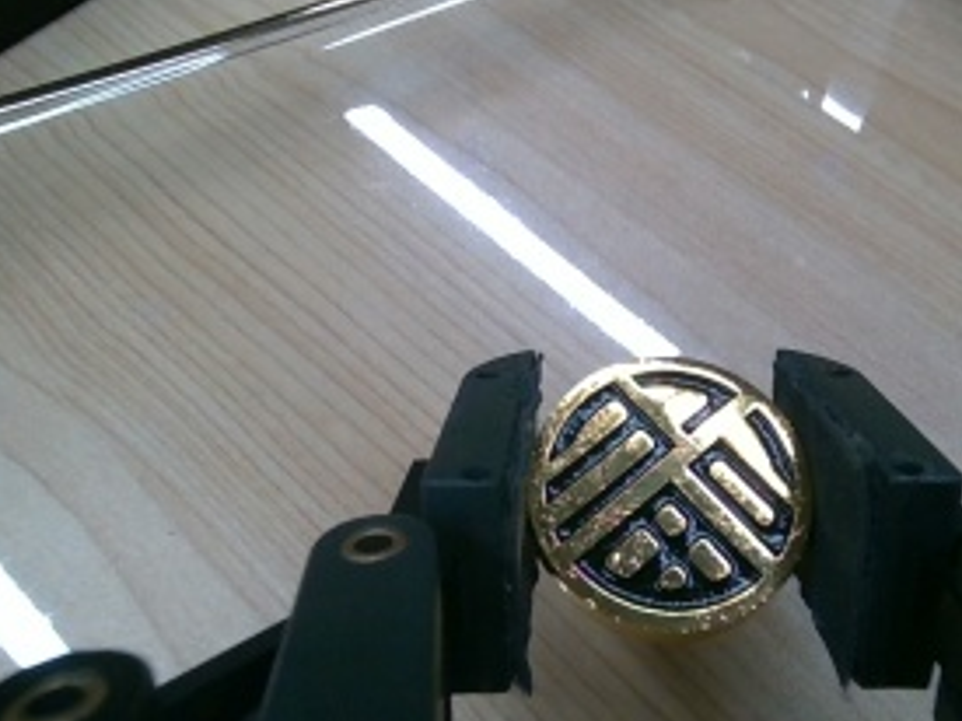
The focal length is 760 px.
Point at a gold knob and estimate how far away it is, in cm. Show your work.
Pixel: (673, 495)
Opposite edges: (669, 358), (669, 631)
Size in the image = 631 - 358 = 273 px
True size ≈ 2.9 cm
Distance from the camera = focal length · true size / size in the image = 760 · 2.9 / 273 = 8.1 cm
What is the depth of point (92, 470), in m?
0.132
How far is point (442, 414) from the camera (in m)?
0.135
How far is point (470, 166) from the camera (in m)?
0.159
